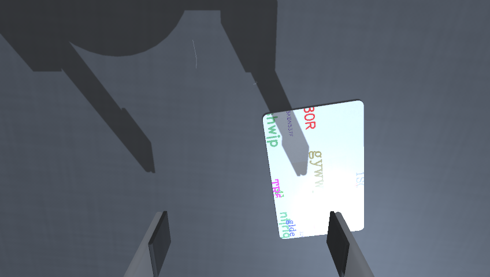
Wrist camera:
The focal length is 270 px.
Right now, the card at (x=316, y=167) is 53 mm from the gripper tips.
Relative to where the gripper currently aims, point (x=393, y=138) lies 81 mm to the right and 39 mm up.
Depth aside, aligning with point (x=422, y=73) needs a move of 88 mm to the right and 74 mm up.
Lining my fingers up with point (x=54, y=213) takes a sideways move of 125 mm to the left.
